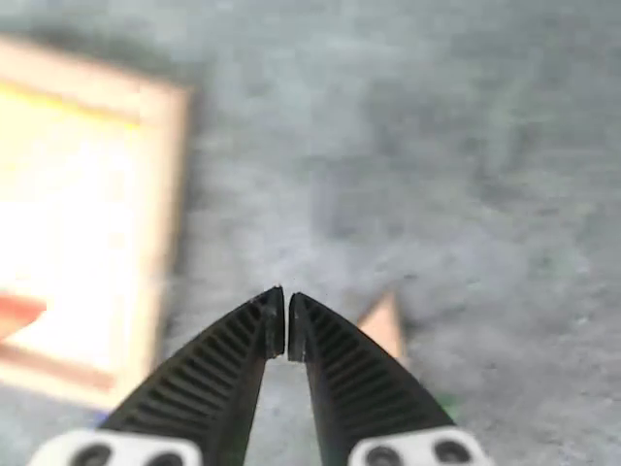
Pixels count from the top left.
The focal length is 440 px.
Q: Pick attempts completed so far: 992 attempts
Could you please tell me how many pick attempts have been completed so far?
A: 992 attempts
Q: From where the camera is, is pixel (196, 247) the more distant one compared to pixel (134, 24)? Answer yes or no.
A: Yes.
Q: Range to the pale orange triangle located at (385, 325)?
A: 15.5cm.
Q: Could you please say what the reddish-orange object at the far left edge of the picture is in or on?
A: It is in the wooden-edged tray.
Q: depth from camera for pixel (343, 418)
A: 8.4cm.
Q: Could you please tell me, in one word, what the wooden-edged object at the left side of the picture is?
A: Tray
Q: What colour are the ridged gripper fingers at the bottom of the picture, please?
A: Black or dark grey
